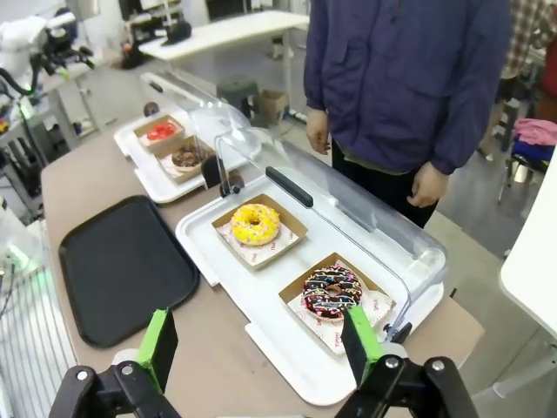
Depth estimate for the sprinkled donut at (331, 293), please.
0.487 meters

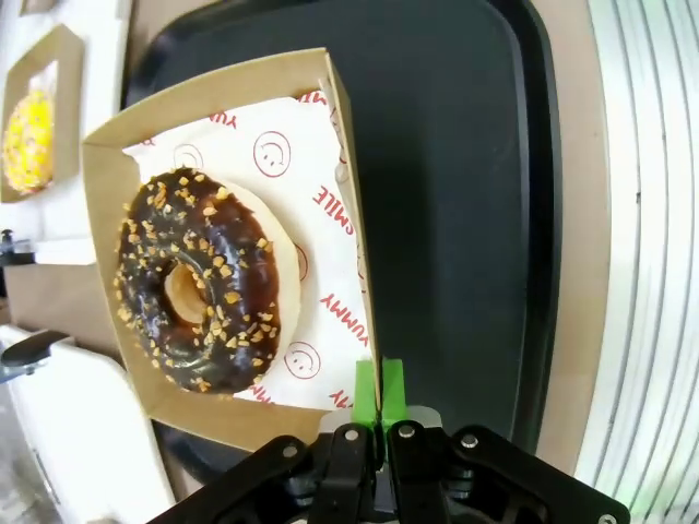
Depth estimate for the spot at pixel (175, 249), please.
0.139 meters

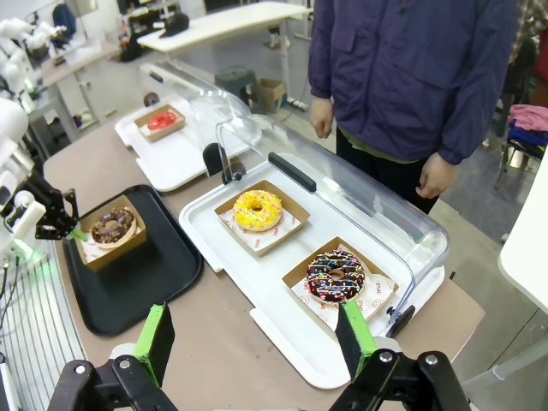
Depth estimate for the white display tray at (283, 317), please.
0.469 meters

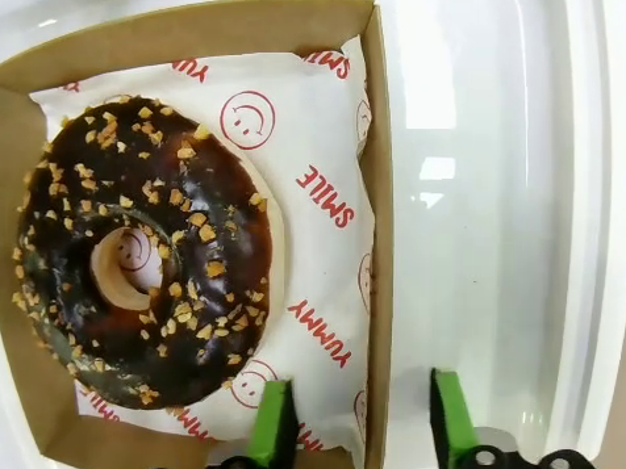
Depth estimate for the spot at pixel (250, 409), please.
0.158 meters

